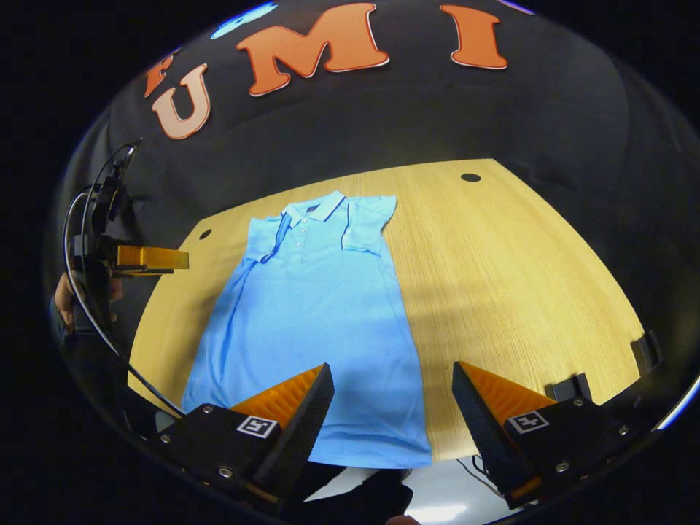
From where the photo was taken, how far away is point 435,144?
1.837 feet

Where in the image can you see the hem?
[370, 455]

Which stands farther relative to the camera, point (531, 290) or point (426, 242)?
point (426, 242)

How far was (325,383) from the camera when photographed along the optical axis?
0.413 ft

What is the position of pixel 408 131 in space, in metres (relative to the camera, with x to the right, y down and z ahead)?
(0.144, -0.408, 0.532)

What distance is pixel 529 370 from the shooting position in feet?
0.61

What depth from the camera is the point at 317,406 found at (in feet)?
0.34

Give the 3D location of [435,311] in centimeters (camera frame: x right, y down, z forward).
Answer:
(11.3, 7.5, 29.0)

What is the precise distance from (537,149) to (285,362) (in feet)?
2.93

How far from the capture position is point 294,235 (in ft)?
1.65

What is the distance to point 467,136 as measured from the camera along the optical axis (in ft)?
1.71

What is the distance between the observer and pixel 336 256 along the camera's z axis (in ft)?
1.38

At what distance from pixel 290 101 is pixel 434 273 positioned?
576 mm

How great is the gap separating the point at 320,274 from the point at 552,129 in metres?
0.80

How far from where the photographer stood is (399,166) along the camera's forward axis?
64.4 cm

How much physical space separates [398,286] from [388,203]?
24.5cm

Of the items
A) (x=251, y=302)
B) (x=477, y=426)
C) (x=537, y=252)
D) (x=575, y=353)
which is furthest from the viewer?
(x=251, y=302)

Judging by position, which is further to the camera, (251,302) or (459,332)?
(251,302)
